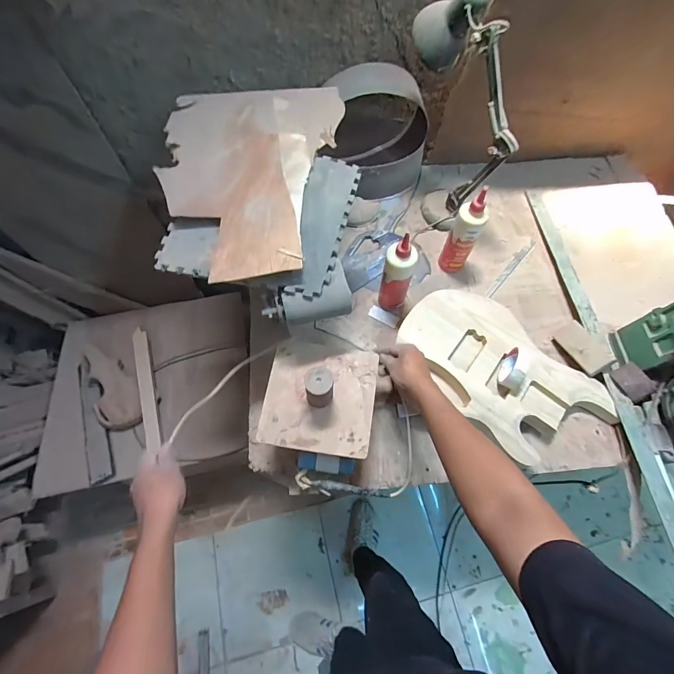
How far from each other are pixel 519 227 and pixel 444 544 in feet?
3.66

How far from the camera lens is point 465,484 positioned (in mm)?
411

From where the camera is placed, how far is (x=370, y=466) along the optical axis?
2.329ft

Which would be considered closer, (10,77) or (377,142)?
(10,77)

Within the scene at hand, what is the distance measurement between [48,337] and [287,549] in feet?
3.98

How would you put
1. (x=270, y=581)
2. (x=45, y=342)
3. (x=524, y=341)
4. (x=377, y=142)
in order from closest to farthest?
(x=524, y=341), (x=377, y=142), (x=270, y=581), (x=45, y=342)

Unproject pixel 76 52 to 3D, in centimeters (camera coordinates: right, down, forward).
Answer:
(-53.4, -58.3, 75.0)

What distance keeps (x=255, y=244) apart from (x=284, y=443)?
338 mm

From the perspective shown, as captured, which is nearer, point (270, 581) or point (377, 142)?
point (377, 142)

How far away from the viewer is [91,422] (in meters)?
1.08

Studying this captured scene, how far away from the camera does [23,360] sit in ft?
4.37

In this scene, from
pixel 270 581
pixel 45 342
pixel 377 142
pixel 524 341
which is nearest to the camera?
pixel 524 341

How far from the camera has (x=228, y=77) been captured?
0.84 metres

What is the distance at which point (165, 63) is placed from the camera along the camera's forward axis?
2.642 ft

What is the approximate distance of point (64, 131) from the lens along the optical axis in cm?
87.7

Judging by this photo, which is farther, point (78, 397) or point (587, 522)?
point (587, 522)

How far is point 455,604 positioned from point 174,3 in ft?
5.96

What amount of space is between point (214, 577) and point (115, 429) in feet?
2.07

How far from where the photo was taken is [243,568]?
48.00 inches

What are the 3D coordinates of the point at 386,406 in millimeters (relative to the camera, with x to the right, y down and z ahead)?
(109, 151, 742)

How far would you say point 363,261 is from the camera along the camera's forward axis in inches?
35.63

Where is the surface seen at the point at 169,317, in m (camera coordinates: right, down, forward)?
(-0.609, -0.068, 1.285)

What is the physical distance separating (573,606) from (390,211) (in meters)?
0.91
